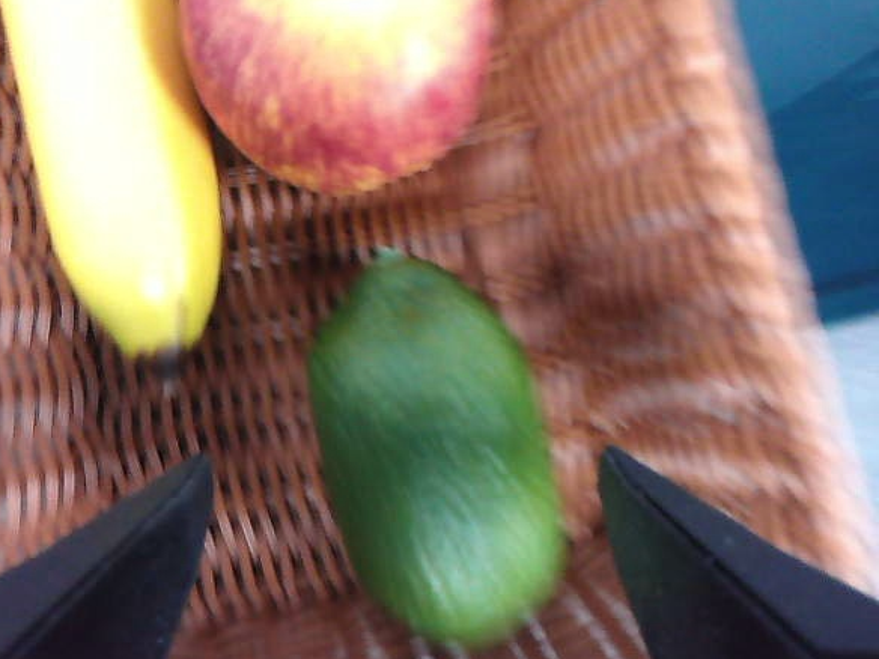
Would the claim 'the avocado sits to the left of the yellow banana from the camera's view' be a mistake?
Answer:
Yes
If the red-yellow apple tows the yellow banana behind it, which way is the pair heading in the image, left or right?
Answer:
Right
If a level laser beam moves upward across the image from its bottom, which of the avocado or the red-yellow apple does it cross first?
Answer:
The avocado
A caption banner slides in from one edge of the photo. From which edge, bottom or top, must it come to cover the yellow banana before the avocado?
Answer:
Top
